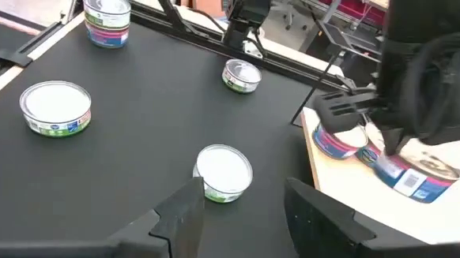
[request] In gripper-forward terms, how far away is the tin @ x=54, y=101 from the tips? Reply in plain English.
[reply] The tin @ x=54, y=101 lies ahead of the gripper tips, along the gripper axis, by 25.5 centimetres.
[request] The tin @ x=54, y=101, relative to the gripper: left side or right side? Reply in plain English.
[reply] Horizontally, the tin @ x=54, y=101 is offset from the gripper to the left.
